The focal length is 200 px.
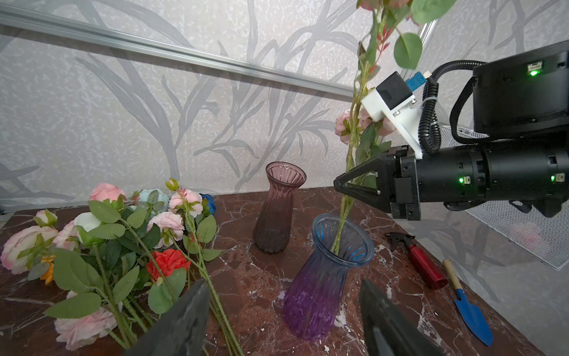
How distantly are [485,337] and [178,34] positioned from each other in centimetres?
98.5

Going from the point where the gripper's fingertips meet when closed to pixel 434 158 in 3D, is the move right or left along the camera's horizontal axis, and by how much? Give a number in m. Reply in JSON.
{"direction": "right", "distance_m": 0.164}

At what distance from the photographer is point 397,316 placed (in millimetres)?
70

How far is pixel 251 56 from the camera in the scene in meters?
0.556

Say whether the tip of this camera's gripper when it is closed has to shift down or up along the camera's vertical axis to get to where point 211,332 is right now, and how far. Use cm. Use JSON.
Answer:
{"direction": "down", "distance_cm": 21.4}

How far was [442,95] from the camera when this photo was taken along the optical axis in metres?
0.690

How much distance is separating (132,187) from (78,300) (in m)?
0.381

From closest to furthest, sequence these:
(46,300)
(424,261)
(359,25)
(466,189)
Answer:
(466,189)
(46,300)
(424,261)
(359,25)

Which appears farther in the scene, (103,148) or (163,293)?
(103,148)

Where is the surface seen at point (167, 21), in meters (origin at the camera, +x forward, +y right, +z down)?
(0.454, -0.264, -0.331)

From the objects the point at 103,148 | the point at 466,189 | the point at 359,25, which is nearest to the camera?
the point at 466,189

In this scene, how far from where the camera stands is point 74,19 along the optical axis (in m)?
0.397

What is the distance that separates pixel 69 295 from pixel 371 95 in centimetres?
52.8

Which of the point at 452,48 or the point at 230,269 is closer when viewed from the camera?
the point at 230,269

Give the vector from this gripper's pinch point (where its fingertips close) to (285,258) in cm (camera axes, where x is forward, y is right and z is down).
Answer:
(43.8, 0.5, 15.2)

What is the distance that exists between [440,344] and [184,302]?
1.974 feet

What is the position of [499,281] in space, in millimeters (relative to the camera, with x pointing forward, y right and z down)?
(573, 622, 282)

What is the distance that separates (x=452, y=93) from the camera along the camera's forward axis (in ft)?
2.184

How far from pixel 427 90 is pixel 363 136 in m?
0.125

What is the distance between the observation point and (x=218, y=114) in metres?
0.598

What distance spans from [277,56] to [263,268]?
550mm

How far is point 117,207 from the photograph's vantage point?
394 mm

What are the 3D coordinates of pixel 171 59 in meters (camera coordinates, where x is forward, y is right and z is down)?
(0.490, -0.275, -0.271)

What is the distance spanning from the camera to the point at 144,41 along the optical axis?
0.431m

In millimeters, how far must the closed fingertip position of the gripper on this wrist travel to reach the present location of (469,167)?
220

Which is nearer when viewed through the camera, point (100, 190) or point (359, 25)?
point (100, 190)

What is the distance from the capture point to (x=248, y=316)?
400 millimetres
